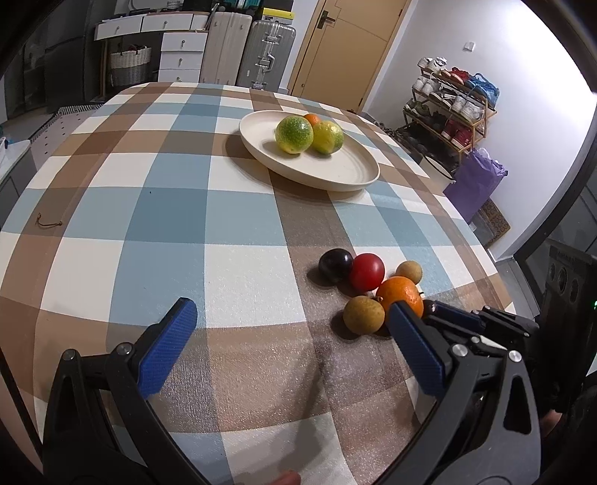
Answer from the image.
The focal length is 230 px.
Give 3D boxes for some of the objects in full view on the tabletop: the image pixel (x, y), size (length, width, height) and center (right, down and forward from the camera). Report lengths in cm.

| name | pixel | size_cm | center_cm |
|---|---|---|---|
| black round fruit | [335, 265] | [2.1, 2.1, 2.5] | [2.5, 2.0, 16.9] |

